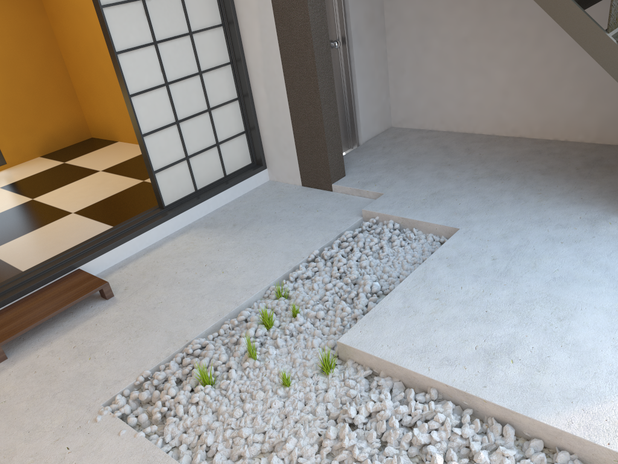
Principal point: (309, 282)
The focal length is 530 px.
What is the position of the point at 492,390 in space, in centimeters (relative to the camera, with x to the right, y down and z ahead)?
(70, 41, 202)

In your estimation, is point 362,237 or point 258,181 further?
point 258,181

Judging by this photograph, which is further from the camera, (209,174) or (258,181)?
(258,181)

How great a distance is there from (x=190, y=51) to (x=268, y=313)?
2.05 meters

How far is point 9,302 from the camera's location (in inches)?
121

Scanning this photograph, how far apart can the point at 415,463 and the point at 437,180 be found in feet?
7.74

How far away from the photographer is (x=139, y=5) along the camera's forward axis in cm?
334

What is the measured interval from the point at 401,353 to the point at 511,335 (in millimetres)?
475

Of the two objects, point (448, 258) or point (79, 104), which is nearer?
point (448, 258)

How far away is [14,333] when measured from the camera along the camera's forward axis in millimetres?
2805

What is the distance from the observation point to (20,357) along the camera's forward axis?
2.79 meters

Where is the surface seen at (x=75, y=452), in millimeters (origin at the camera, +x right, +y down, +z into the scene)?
(-945, 688, 2154)

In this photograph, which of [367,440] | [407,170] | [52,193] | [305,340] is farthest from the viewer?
[52,193]

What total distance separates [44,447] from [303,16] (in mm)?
2892

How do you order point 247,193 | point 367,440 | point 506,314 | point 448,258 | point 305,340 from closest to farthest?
point 367,440 < point 506,314 < point 305,340 < point 448,258 < point 247,193

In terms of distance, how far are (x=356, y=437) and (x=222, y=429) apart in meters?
0.55

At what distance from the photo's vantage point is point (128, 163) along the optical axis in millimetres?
4999

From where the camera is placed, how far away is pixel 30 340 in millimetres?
2910

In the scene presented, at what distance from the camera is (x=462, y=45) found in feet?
13.7

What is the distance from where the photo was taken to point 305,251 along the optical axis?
331cm

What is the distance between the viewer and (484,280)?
2646 mm

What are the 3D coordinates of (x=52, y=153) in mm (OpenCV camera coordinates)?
(-2767, -1391, 5741)

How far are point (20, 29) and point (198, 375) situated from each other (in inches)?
187
